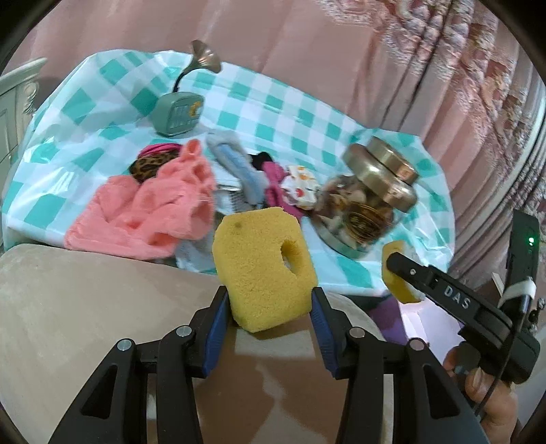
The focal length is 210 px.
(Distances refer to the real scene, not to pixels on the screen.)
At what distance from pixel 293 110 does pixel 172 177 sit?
1.795ft

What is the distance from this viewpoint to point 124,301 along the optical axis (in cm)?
12.0

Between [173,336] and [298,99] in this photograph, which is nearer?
[173,336]

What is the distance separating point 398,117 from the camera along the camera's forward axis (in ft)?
1.70

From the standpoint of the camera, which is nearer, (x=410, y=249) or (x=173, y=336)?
(x=173, y=336)

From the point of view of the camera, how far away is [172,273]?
0.16 meters

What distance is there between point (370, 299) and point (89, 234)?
1.265 ft

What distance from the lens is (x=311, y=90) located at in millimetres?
572

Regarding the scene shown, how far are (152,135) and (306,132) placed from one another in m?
0.46

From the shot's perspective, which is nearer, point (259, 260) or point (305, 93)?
point (259, 260)

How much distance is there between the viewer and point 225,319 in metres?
0.10

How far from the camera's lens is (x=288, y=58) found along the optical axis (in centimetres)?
47.8

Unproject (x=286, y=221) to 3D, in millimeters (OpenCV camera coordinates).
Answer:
(11, -9, 134)

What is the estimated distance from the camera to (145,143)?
31.5 cm

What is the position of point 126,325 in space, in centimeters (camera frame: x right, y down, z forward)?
(-9.6, 6.0, 10.8)

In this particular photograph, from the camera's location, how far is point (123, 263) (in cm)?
14.5

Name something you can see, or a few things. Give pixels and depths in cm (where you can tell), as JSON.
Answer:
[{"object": "horn", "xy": [179, 111], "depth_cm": 33.6}, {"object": "pink towel", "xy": [150, 212], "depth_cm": 17.4}, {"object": "beige stool", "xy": [85, 318]}, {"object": "checked tablecloth", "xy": [273, 113], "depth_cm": 55.7}, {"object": "grey-blue slipper", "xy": [235, 164], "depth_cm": 21.8}]

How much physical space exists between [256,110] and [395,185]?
478 millimetres
